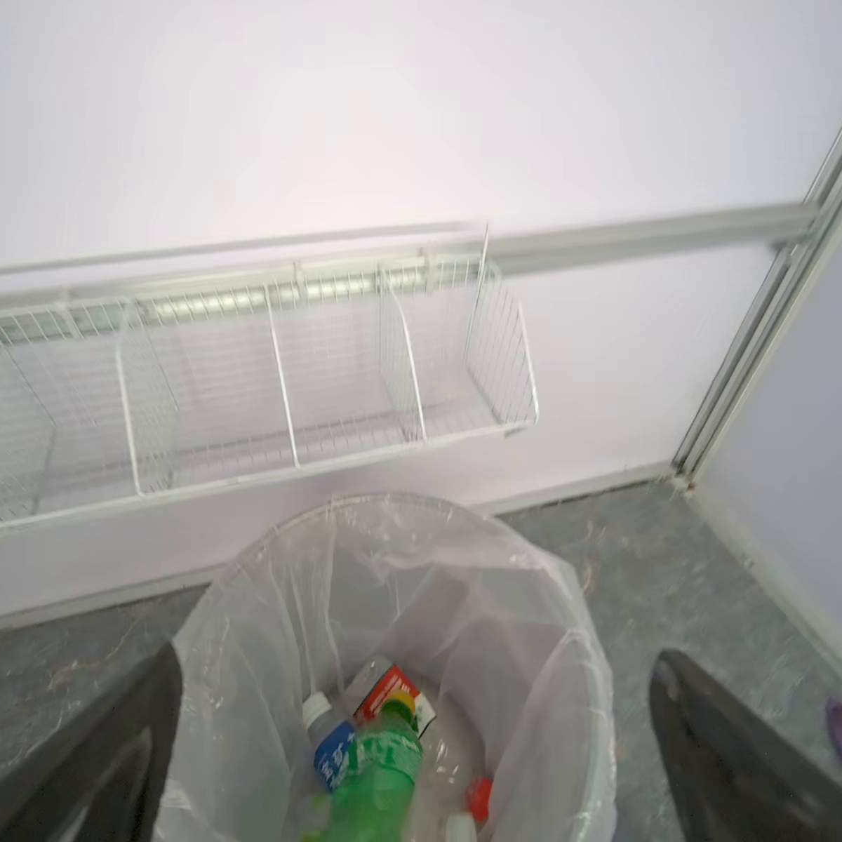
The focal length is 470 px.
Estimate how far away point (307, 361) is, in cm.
52.0
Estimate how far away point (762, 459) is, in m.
0.703
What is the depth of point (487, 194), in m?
0.467
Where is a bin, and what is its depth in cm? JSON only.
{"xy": [400, 577], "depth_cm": 41.2}
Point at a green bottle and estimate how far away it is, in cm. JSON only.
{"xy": [372, 799], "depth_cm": 41.3}
